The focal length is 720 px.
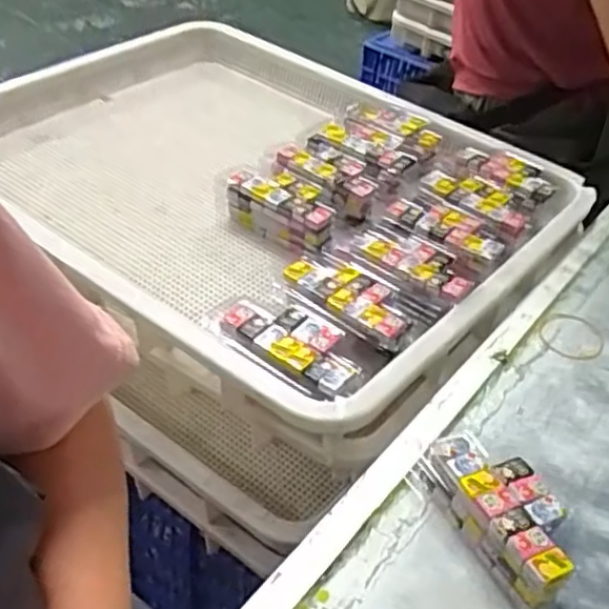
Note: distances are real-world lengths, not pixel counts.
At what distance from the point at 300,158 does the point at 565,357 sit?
0.370m

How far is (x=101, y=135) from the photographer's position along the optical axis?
0.942 metres

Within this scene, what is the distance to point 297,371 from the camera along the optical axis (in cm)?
56.7

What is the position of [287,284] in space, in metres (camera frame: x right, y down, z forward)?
(-0.015, -0.018, 0.656)

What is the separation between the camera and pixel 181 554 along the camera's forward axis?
0.823m

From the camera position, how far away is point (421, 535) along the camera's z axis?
0.485 m

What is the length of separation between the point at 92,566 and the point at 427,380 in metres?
0.385

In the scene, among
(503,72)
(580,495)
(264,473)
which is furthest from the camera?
(503,72)

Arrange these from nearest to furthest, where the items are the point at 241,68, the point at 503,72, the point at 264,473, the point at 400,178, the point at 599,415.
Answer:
the point at 599,415 → the point at 264,473 → the point at 400,178 → the point at 503,72 → the point at 241,68

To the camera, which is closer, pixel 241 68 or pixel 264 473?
pixel 264 473

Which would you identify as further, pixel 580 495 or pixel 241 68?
pixel 241 68

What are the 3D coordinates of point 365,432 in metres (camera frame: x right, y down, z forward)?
(0.051, 0.107, 0.598)

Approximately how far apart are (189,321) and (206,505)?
7.54 inches

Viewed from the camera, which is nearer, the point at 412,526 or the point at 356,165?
the point at 412,526

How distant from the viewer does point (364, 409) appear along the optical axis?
1.810 feet

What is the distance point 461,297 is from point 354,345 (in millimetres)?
114

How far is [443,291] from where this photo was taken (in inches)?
25.75

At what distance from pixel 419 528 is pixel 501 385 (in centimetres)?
16.5

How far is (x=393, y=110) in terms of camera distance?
0.927 m

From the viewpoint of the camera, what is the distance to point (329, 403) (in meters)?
0.537

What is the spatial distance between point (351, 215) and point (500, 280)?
0.180 meters

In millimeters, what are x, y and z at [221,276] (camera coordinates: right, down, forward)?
(-80, -27, 705)

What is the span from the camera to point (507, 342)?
641 mm
